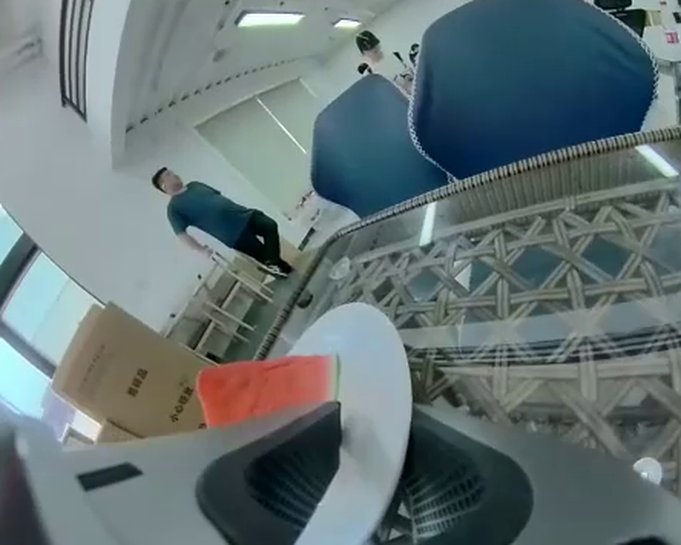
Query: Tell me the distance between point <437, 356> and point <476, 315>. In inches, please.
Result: Around 1.4 in
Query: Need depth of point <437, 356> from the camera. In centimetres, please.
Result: Around 12.7 cm
